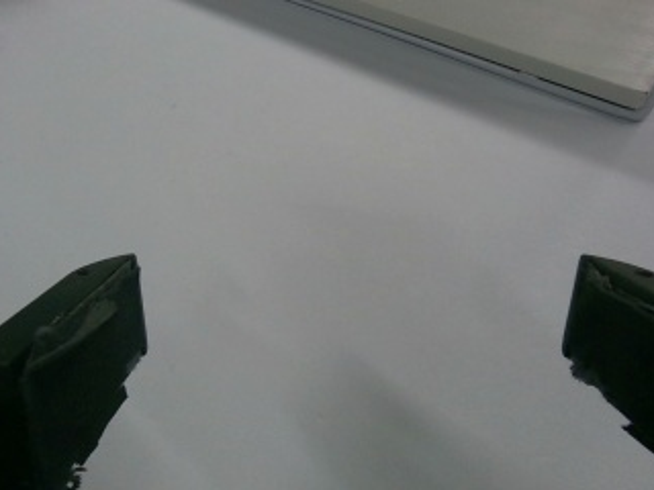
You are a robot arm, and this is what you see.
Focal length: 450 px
greater camera distance (the pale tabletop at (321, 205), the spot at pixel (567, 82)): spot at pixel (567, 82)
greater camera distance (the spot at pixel (295, 92), the spot at pixel (297, 470)): spot at pixel (295, 92)
greater camera distance (the spot at pixel (311, 419), the spot at pixel (11, 74)): spot at pixel (11, 74)
greater camera distance (the spot at pixel (605, 188), the spot at pixel (80, 307)): spot at pixel (605, 188)
straight-line distance the spot at pixel (567, 82) to the pale tabletop at (321, 205) (centimetres): 14.6
the spot at pixel (605, 188) distance from the spot at pixel (295, 92) (centimetres): 16.0
